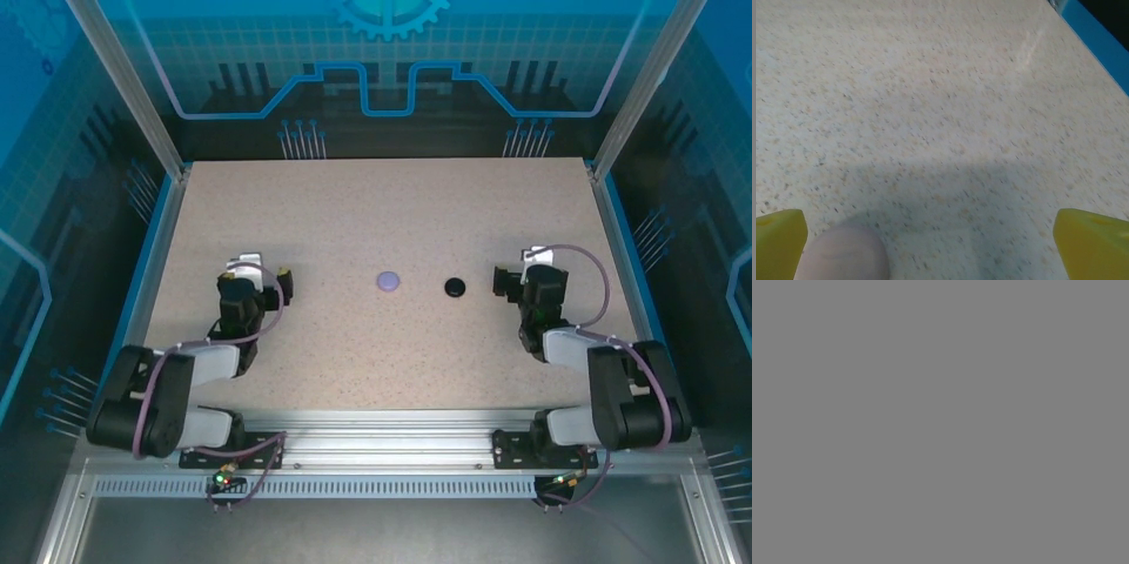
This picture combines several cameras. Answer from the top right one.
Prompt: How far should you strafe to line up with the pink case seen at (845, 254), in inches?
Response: 1.8 inches left

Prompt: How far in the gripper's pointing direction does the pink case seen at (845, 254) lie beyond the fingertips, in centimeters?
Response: about 2.4 centimeters

